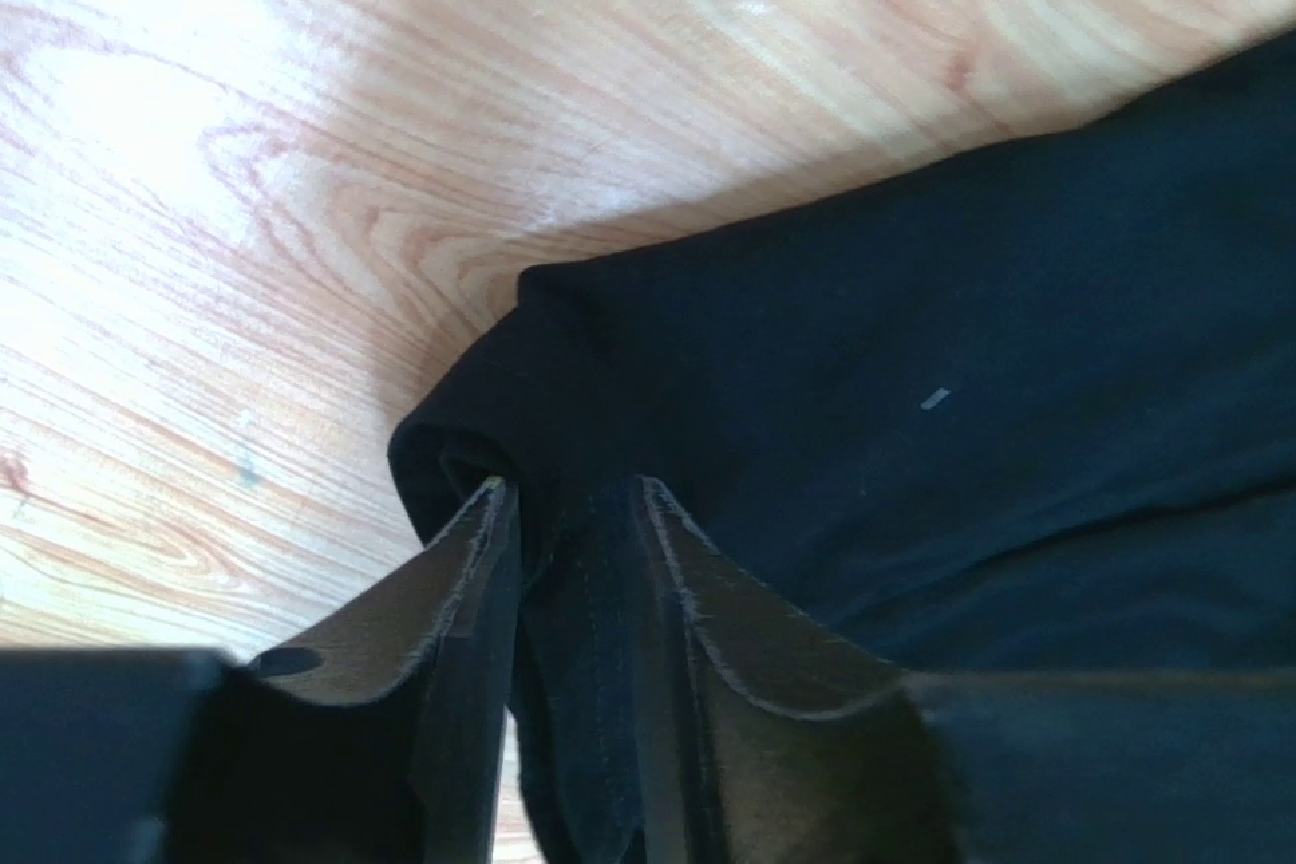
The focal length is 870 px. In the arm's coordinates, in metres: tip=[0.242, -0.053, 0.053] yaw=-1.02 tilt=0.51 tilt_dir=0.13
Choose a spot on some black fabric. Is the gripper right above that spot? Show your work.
Black fabric: at (1134, 276)
Where the gripper would land: (548, 440)
Offset right in the picture ≈ 0.142 m
Offset up in the picture ≈ 0.022 m
Picture right, in the arm's axes = (cos(yaw), sin(yaw)) = (cos(-1.02), sin(-1.02)) = (0.523, -0.852)
Picture up, in the arm's axes = (-sin(yaw), cos(yaw)) = (0.852, 0.523)
Move = offset right × picture right + offset up × picture up = 0.142 × (0.523, -0.852) + 0.022 × (0.852, 0.523) = (0.093, -0.109) m
New position = tip + move = (0.242, -0.053) + (0.093, -0.109) = (0.335, -0.162) m
Length of the move = √(0.093² + (-0.109)²) = 0.143 m
Lined up (within 0.02 m)? 0.143 ≥ 0.02, so no
